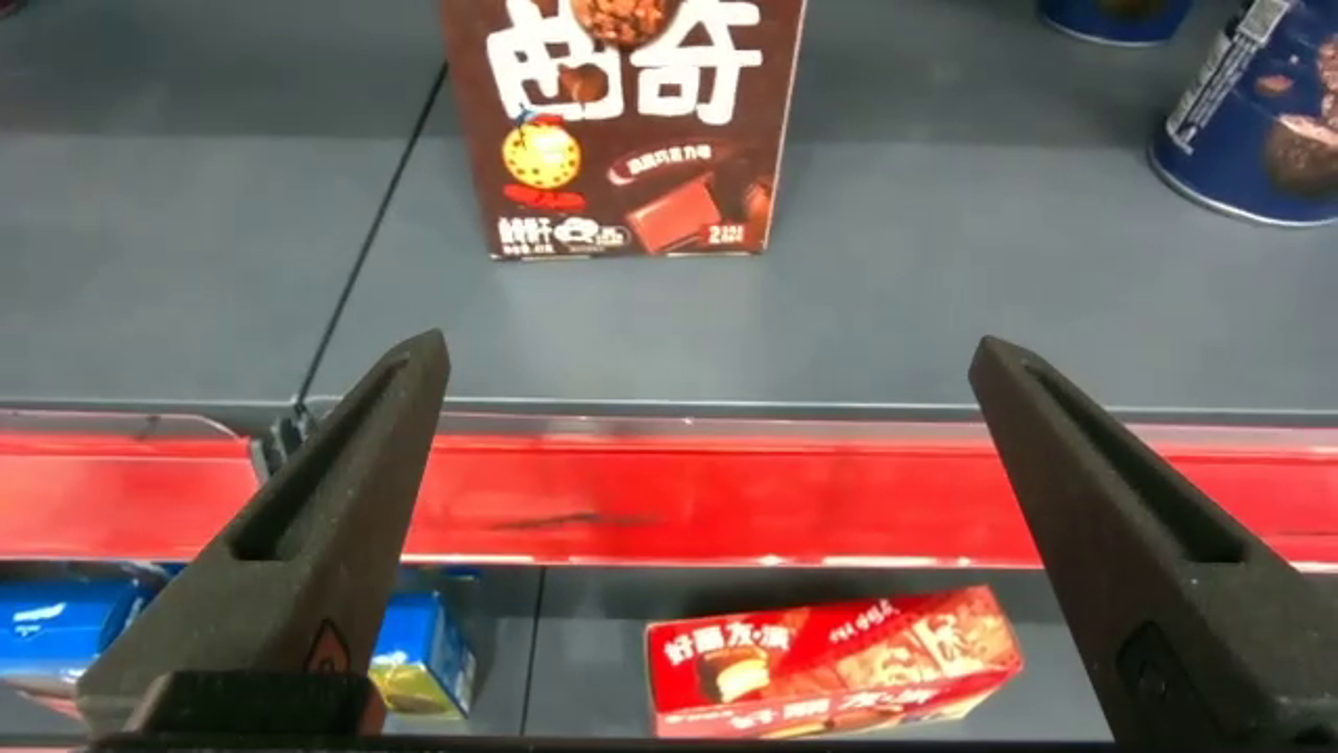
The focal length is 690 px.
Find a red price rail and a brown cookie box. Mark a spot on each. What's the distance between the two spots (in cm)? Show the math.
Red price rail: at (588, 492), depth ≈ 18.6 cm
Brown cookie box: at (624, 93), depth ≈ 17.9 cm
Gap in the image plane ≈ 10.6 cm
Depth gap = 18.6 − 17.9 = 0.7 cm
Total distance = √(gap in the image plane² + depth gap²) = √(10.6² + 0.7²) = 10.6 cm
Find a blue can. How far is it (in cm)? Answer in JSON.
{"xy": [1242, 153], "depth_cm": 22.8}
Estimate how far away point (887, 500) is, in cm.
18.7
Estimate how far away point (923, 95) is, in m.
0.285
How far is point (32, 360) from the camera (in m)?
0.198
